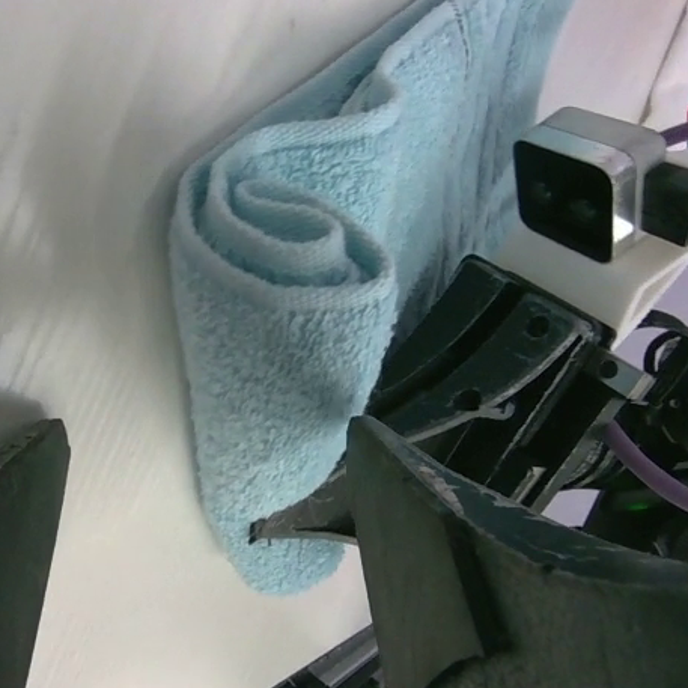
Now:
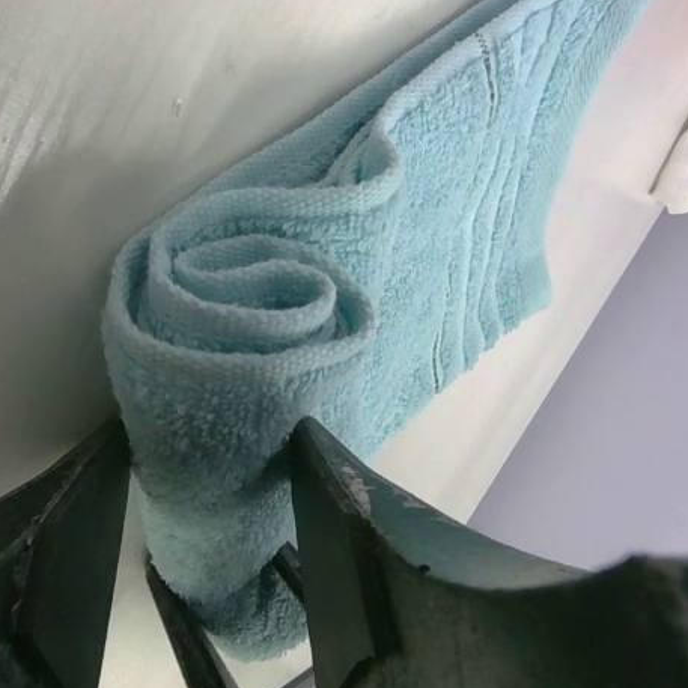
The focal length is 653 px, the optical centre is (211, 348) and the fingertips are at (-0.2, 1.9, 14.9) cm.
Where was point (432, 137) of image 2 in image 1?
[422, 84]
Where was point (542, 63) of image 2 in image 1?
[505, 28]
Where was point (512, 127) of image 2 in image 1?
[485, 83]
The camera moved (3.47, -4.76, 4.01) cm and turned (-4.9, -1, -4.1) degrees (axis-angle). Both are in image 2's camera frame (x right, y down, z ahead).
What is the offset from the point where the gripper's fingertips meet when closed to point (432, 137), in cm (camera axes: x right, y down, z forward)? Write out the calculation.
Match in image 1: (422, 84)
Lens distortion: small
Without the rotation = (422, 84) rotated by (4.9, 1, 4.1) degrees = (464, 32)
Disparity in y = 32 − 137 = -105 px
Pixels from centre = 32 − 348 = -316 px
Depth = (focal length × move down − pixels from centre × move ahead) / disparity = (653 × (-4.76) − (-316) × 4.01) / (-105) = (-3108.28 − (-1267.16)) / (-105) = -1841.12 / (-105) = 17.5 cm
Right of the camera = (x − centre x) × depth / focal length = (432 − 211) × 17.5 / 653 = 5.9 cm
Down from the camera = (y − centre y) × depth / focal length = (137 − 348) × 17.5 / 653 = -5.7 cm
From the fingertips = (right, down, depth) − fingertips = (5.9, -5.7, 17.5) − (-0.2, 1.9, 14.9) = (6.1, -7.6, 2.6) cm
Between the fingers? no
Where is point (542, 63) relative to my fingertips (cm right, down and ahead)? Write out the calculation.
Match in image 1: (505, 28)
Lens distortion: small
Without the rotation = (505, 28) rotated by (4.9, 1, 4.1) degrees = (558, -24)
Disparity in y = -24 − 63 = -87 px
Pixels from centre = -24 − 348 = -372 px
Depth = (focal length × move down − pixels from centre × move ahead) / disparity = (653 × (-4.76) − (-372) × 4.01) / (-87) = (-3108.28 − (-1491.72)) / (-87) = -1616.56 / (-87) = 18.6 cm
Right of the camera = (x − centre x) × depth / focal length = (542 − 211) × 18.6 / 653 = 9.4 cm
Down from the camera = (y − centre y) × depth / focal length = (63 − 348) × 18.6 / 653 = -8.1 cm
From the fingertips = (right, down, depth) − fingertips = (9.4, -8.1, 18.6) − (-0.2, 1.9, 14.9) = (9.6, -10.0, 3.7) cm
Between the fingers? no
